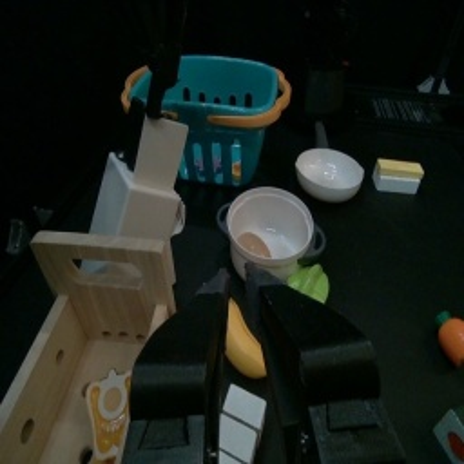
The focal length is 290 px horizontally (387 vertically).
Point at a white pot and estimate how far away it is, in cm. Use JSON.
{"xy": [269, 232], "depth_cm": 43.4}
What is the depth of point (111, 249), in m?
0.243
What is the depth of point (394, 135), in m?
0.637
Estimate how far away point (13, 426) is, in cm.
21.8
